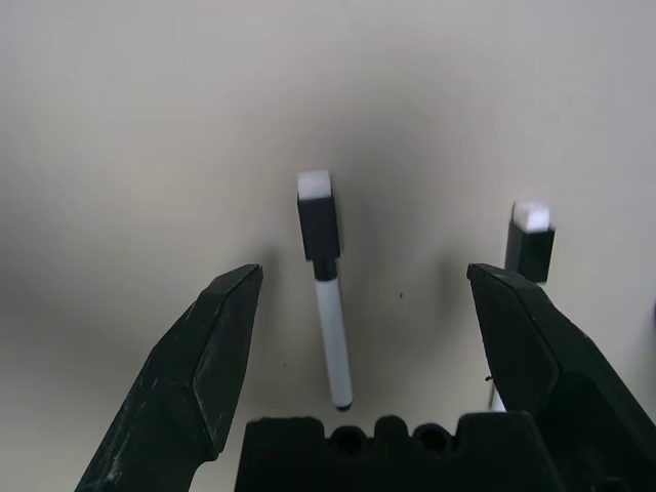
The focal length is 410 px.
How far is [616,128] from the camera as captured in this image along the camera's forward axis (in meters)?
0.14

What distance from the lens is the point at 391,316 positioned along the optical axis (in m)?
0.17

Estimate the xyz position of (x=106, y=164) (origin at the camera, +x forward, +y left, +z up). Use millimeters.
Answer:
(138, 74, 27)

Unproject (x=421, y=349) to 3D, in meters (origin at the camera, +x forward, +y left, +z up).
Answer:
(0.180, -0.044, -0.047)

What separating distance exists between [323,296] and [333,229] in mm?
34

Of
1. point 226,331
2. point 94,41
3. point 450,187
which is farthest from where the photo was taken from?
point 450,187

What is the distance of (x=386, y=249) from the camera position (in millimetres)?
158

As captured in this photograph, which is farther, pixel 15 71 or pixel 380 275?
pixel 380 275

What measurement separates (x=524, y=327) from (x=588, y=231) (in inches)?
3.67

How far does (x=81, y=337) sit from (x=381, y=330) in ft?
0.42

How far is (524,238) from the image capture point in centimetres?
15.6

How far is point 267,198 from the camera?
0.479 feet

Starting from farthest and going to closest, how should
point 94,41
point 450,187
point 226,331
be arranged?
point 450,187 → point 94,41 → point 226,331

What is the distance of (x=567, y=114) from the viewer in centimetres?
13.8

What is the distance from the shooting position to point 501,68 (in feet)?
0.43

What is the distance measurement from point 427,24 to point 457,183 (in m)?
0.05

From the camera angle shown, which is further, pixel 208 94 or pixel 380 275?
pixel 380 275

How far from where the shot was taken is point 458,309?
0.17 meters

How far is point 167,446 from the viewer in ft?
0.24

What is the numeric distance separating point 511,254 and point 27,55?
0.18m

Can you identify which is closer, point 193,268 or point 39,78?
point 39,78

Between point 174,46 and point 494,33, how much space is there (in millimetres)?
99

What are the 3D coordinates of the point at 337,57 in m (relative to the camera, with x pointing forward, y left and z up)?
(0.127, -0.005, 0.059)
